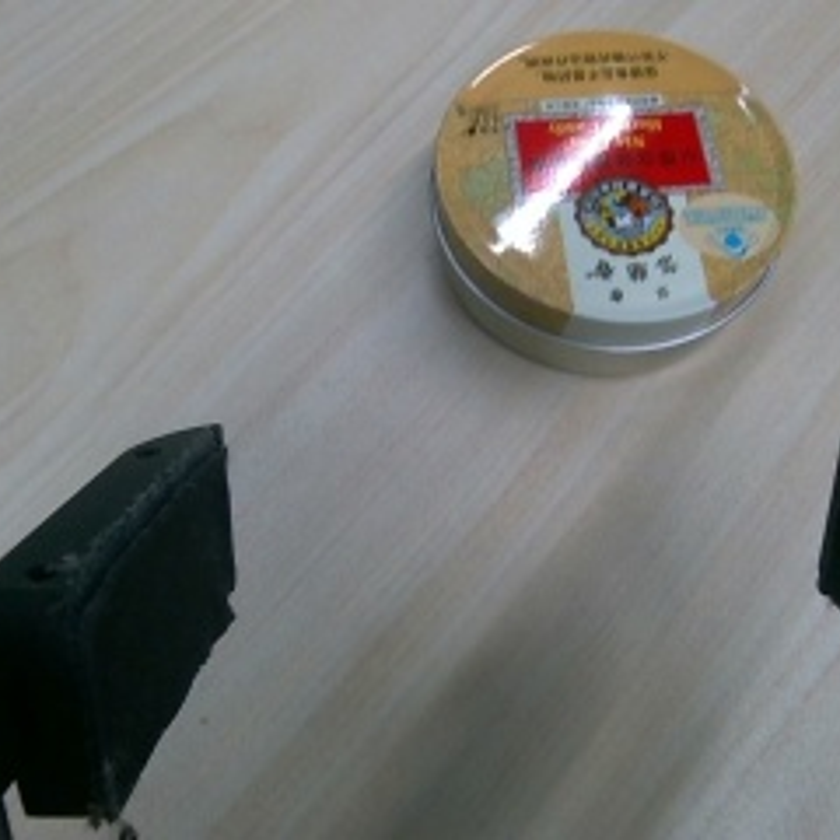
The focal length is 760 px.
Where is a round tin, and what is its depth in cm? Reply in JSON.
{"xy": [614, 173], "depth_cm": 14.6}
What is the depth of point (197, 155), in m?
0.174
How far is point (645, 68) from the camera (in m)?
0.155
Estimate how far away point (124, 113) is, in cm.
17.8
